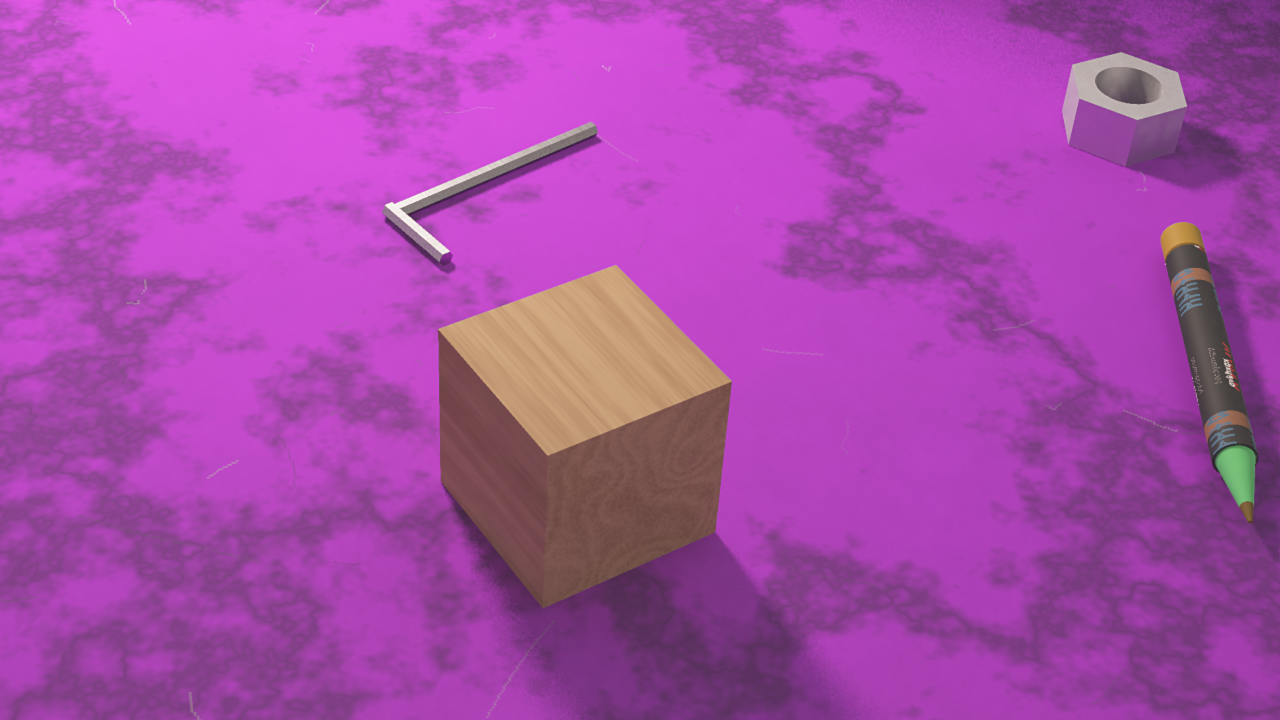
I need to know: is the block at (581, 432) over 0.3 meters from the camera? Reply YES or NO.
YES
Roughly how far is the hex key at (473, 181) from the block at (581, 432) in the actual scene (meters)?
About 0.161 meters
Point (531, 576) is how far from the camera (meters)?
About 0.460 meters
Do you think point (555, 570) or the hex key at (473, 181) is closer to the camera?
Point (555, 570)
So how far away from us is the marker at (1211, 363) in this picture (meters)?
About 0.522 meters
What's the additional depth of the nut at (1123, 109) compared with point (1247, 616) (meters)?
About 0.128 meters
